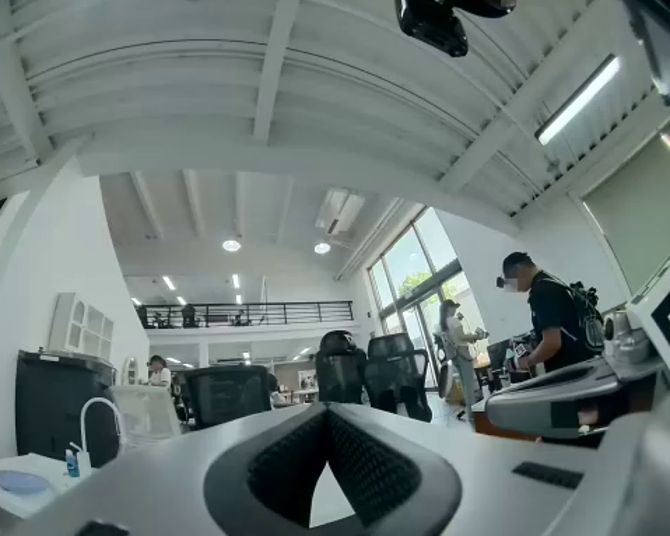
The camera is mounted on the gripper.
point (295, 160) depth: 1.51 m
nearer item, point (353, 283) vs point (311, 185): point (311, 185)
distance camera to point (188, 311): 5.24 m
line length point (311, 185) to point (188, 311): 4.92 m
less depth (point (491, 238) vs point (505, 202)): point (505, 202)
